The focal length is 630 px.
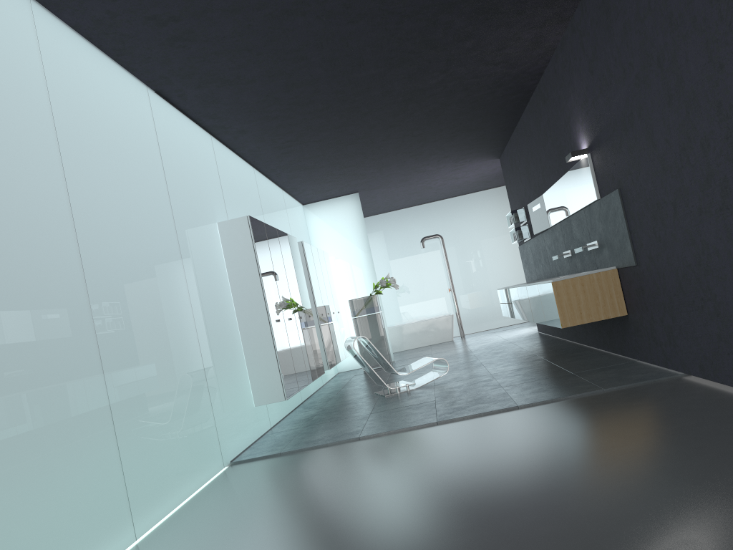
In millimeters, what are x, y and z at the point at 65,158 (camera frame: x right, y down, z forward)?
(-2082, -900, 4390)

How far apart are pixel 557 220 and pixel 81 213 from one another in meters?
6.84

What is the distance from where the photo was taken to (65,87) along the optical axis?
15.1ft

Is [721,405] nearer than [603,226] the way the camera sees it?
Yes

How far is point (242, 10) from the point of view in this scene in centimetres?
519

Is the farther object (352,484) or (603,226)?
(603,226)

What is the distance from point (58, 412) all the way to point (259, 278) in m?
3.88

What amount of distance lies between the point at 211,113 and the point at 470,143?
5.68 metres

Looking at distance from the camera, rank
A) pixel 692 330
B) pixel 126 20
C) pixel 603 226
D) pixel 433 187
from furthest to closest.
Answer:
pixel 433 187 > pixel 603 226 > pixel 692 330 > pixel 126 20

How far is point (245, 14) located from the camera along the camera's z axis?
208 inches

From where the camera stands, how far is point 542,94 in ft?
28.7

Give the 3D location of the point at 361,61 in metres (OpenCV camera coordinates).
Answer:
(-0.06, -2.42, 6.77)

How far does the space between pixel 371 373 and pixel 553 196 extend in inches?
145

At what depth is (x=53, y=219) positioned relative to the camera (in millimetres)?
4079

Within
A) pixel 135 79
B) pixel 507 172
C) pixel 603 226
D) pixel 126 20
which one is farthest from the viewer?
pixel 507 172

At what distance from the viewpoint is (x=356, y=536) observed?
3.46 meters

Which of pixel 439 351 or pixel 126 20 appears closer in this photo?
pixel 126 20

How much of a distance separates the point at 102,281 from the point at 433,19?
3.93 metres

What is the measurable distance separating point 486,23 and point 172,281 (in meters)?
4.05

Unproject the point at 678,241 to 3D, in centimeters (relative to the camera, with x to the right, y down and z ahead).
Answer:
(261, -40, 532)

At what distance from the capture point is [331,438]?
6363 millimetres

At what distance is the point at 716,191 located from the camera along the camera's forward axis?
449 cm

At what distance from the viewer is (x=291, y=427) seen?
25.0 feet
